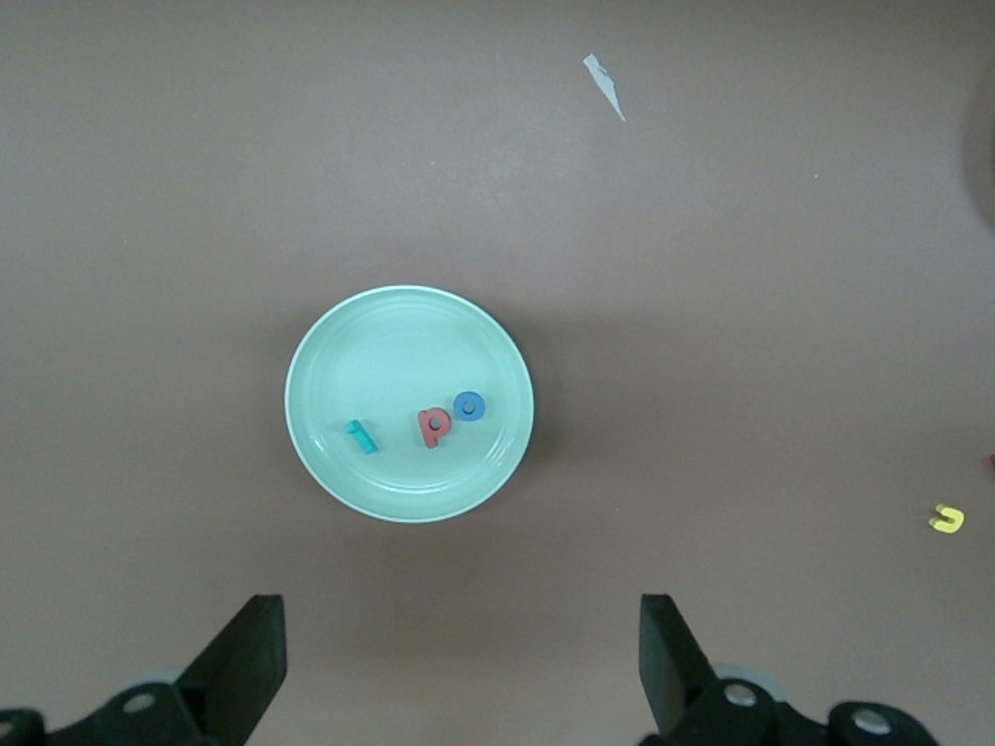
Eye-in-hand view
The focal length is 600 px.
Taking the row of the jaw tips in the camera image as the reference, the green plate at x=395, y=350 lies above it.
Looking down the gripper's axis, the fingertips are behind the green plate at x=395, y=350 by 334 millimetres.
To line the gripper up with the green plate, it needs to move 77 millimetres left.
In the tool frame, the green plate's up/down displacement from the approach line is 57 millimetres up.
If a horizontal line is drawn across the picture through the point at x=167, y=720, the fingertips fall above it.
